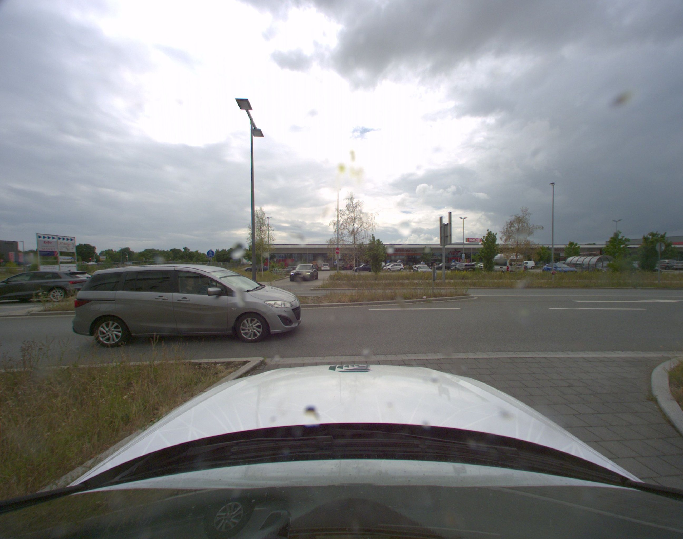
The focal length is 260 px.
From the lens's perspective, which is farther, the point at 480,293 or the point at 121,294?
the point at 480,293

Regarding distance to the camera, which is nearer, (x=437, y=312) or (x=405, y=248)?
(x=437, y=312)

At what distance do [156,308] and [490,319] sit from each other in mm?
7897

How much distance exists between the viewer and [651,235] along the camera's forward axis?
89.6ft

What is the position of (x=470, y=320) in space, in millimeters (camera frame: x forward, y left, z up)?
(6837, -3319, -1387)

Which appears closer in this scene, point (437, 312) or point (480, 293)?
point (437, 312)

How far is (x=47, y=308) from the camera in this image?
8.86 metres

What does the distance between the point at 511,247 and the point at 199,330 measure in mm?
25623

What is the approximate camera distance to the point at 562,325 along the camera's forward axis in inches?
245

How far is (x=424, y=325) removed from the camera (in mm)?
6384

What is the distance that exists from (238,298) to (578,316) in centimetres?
902

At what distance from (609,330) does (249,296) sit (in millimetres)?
8060

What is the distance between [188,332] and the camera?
5170 mm

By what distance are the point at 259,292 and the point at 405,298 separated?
5.96m

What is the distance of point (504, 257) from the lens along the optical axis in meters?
23.8

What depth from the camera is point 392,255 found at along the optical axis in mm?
71507

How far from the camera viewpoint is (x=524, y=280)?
708 inches

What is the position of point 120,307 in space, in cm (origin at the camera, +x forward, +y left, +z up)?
(502, 444, -77)

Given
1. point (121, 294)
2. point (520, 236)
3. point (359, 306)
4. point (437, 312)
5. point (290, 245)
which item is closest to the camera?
point (121, 294)

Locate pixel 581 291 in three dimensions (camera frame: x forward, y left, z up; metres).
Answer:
(13.40, -12.34, -1.22)

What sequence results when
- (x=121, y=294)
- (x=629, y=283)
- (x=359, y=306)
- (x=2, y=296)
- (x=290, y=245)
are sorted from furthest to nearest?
(x=290, y=245), (x=629, y=283), (x=2, y=296), (x=359, y=306), (x=121, y=294)

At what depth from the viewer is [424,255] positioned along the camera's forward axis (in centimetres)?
6622

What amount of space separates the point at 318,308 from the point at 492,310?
5569 mm
